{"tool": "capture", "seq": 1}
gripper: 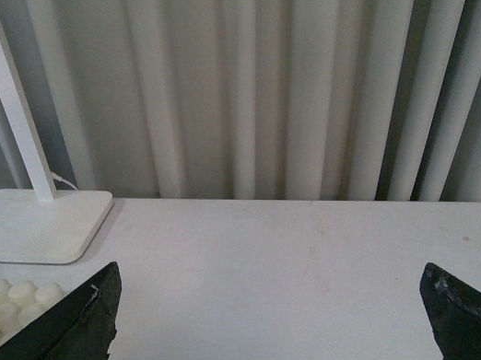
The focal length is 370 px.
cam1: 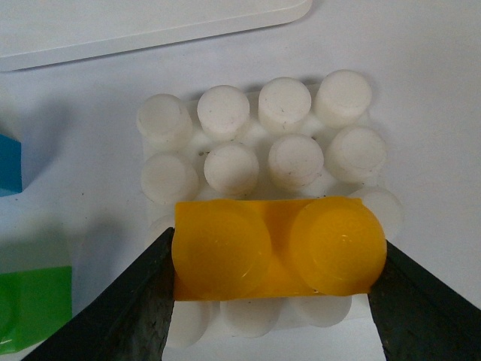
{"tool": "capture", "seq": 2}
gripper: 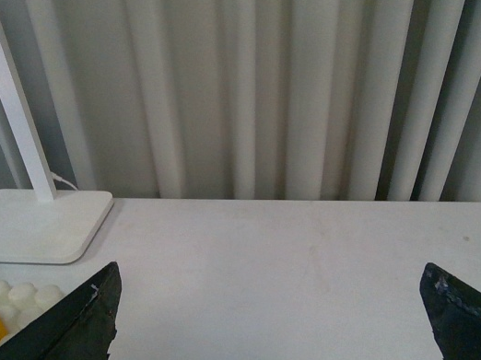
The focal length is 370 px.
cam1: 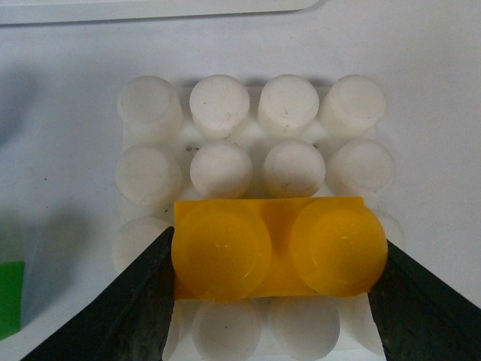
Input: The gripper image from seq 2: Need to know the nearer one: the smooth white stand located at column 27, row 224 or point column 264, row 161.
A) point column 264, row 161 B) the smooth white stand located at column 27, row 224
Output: B) the smooth white stand located at column 27, row 224
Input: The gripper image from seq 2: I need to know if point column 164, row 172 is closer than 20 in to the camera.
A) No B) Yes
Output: A) No
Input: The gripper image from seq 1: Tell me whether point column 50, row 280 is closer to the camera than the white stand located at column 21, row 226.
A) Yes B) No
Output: A) Yes
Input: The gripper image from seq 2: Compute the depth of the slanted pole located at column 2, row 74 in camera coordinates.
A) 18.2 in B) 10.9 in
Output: A) 18.2 in
